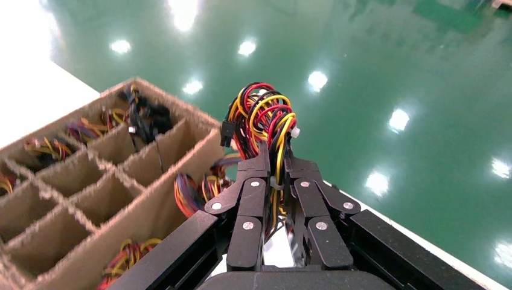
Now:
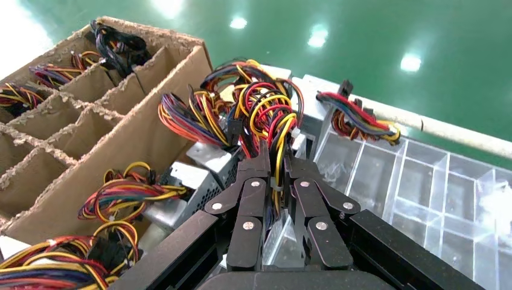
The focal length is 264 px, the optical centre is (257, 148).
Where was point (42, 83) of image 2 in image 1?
[72, 135]
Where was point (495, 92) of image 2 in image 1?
[466, 176]
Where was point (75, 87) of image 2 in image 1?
[101, 145]
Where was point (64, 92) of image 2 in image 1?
[90, 149]
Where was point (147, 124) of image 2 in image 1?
[160, 198]
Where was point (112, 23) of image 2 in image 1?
[143, 87]
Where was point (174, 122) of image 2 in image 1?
[187, 208]
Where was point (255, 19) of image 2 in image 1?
[263, 62]
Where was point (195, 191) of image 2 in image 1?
hidden
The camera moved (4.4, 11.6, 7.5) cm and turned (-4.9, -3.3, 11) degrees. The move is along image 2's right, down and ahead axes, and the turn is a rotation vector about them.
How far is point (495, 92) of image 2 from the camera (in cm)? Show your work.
Match in image 1: (466, 176)
Lens distortion: small
Corrected for the turn = (466, 176) rotated by (4.9, 3.3, -11) degrees = (492, 110)
Disparity in y = 110 − 92 = 18 px
Pixels from centre = 110 − 148 = -38 px
Depth = (focal length × move down − pixels from centre × move ahead) / disparity = (264 × 11.6 − (-38) × 7.5) / 18 = (3062.4 − (-285)) / 18 = 3347.4 / 18 = 186.0 cm
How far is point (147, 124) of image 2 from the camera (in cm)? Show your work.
Match in image 1: (160, 198)
Lens distortion: small
Corrected for the turn = (160, 198) rotated by (4.9, 3.3, -11) degrees = (187, 190)
Disparity in y = 190 − 124 = 66 px
Pixels from centre = 190 − 148 = 42 px
Depth = (focal length × move down − pixels from centre × move ahead) / disparity = (264 × 11.6 − 42 × 7.5) / 66 = (3062.4 − 315) / 66 = 2747.4 / 66 = 41.6 cm
